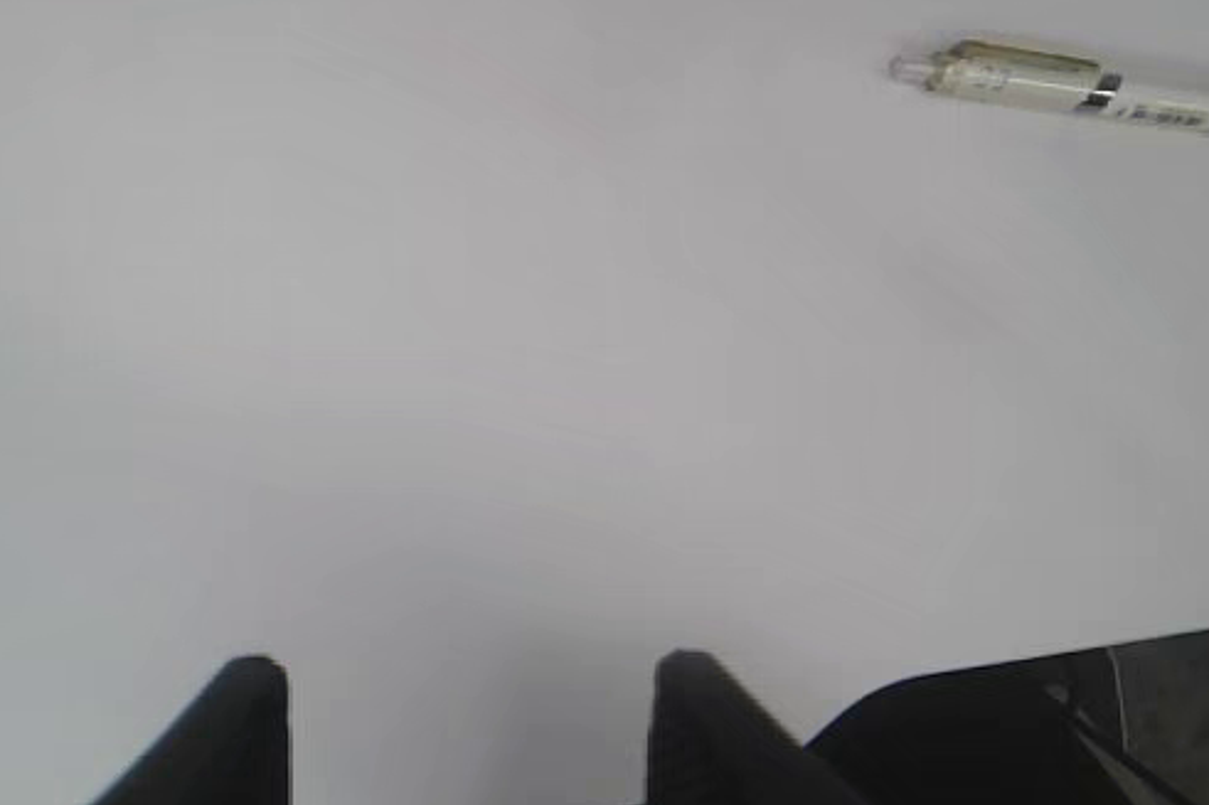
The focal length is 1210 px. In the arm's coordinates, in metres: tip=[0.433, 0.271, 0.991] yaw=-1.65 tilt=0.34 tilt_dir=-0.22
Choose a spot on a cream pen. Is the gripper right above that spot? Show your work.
Cream pen: at (1064, 84)
Where the gripper would land: (422, 510)
Error right in the image ≈ 0.179 m
Error up in the image ≈ 0.123 m
Image right, in the arm's axes = (cos(yaw), sin(yaw)) = (cos(-1.65), sin(-1.65)) = (-0.079, -0.997)
Image up, in the arm's axes = (-sin(yaw), cos(yaw)) = (0.997, -0.079)
Move = error right × image right + error up × image up = 0.179 × (-0.079, -0.997) + 0.123 × (0.997, -0.079) = (0.108, -0.188) m
New position = tip + move = (0.433, 0.271) + (0.108, -0.188) = (0.541, 0.083) m
Distance to move = √(0.108² + (-0.188)²) = 0.217 m
Lined up (within 0.02 m)? 0.217 ≥ 0.02, so no
